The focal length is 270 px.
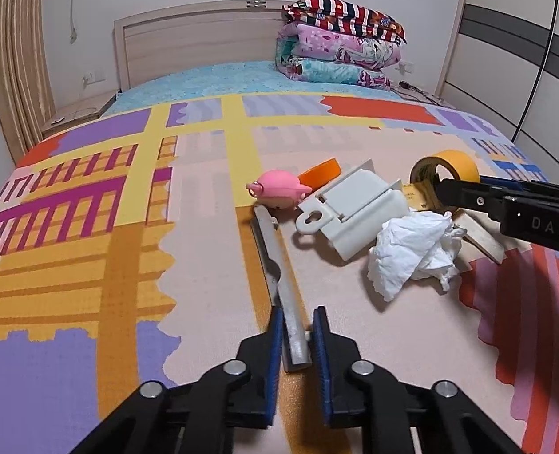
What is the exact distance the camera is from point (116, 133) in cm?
25.9

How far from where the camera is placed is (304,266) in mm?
153

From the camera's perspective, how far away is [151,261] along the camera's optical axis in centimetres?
14.9

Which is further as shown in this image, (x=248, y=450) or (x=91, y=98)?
(x=91, y=98)

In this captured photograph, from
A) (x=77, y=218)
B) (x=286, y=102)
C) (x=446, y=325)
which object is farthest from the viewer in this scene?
(x=286, y=102)

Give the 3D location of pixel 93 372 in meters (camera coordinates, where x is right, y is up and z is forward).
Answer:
(-0.097, -0.071, 0.100)

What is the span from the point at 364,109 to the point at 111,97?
5.593 feet

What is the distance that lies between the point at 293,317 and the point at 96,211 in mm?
166

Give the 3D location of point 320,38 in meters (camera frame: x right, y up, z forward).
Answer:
(0.188, 0.971, 1.139)

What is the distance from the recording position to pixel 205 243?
160 mm

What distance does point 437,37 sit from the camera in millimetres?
1504

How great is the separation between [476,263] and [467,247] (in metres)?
0.015

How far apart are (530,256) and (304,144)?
0.240 metres

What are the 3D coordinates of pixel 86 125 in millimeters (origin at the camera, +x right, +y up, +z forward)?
(-259, 140, 279)

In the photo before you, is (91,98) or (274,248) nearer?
(274,248)

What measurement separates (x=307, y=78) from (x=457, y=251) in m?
1.402

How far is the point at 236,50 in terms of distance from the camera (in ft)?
4.891

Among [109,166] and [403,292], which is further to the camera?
[109,166]

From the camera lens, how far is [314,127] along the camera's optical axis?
0.269 meters

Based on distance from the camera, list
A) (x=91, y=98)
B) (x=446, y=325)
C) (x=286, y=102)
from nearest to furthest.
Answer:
(x=446, y=325), (x=286, y=102), (x=91, y=98)

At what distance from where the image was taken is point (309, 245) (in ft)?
0.536

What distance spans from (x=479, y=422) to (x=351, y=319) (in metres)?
0.091

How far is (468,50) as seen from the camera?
1.403 meters
